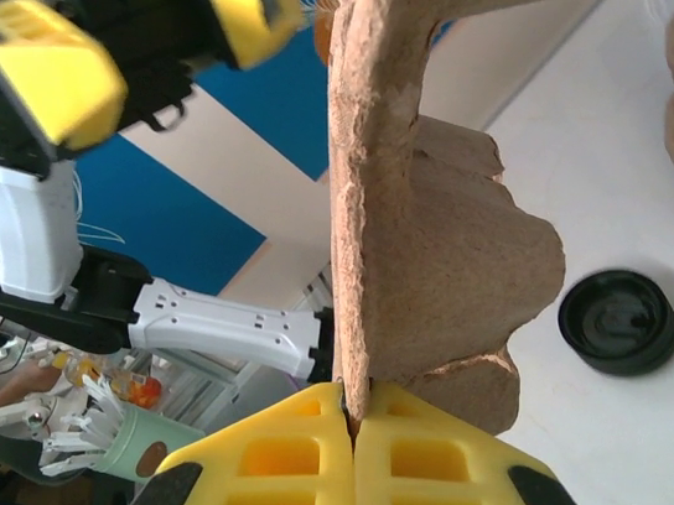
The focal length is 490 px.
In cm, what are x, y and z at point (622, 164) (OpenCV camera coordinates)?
(33.4, -10.4, 55.6)

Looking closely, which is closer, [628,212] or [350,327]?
[350,327]

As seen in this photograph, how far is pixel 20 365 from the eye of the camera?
86.2 cm

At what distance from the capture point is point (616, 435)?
42.1 cm

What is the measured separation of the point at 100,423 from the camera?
72.7 cm

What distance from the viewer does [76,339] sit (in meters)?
0.50

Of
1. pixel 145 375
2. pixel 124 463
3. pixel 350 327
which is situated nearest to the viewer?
pixel 350 327

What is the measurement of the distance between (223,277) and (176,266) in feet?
0.26

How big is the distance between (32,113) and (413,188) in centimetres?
14.2

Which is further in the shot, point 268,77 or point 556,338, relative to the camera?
point 268,77

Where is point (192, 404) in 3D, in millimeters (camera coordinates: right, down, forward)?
(-278, 292, 952)

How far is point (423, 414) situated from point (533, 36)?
0.91 m

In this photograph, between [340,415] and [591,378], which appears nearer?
[340,415]

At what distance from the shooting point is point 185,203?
2.459 ft

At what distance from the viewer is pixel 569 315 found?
450 millimetres

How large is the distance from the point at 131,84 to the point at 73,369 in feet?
2.98

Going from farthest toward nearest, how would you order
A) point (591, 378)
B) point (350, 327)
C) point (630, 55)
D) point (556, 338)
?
point (630, 55) > point (556, 338) > point (591, 378) > point (350, 327)

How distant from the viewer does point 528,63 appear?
84.2 cm

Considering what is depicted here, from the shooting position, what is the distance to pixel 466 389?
0.337 feet

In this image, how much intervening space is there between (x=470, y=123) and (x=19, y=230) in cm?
71.0

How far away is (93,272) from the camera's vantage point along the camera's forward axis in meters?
0.50

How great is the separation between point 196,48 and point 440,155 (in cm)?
18.0

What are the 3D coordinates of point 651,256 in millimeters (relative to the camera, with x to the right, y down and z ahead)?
(315, 4, 478)
